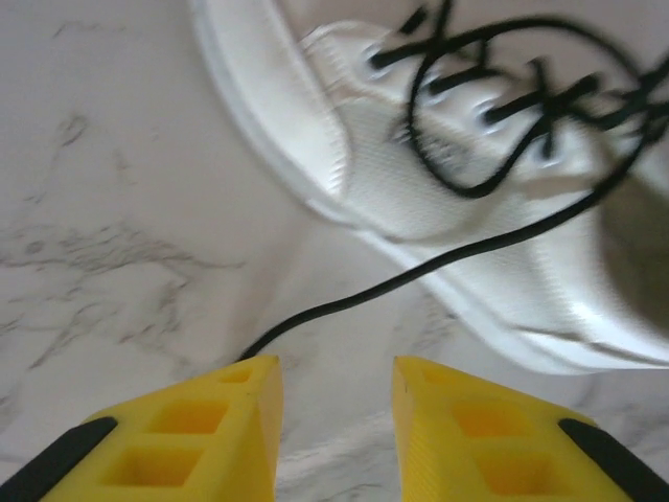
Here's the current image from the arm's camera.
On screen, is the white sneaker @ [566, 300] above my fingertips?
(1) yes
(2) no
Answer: (1)
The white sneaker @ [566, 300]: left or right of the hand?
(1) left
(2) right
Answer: (2)
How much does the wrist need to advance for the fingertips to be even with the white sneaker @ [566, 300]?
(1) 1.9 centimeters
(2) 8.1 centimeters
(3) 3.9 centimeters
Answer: (3)
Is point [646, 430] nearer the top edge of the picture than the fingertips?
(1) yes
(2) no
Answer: (2)
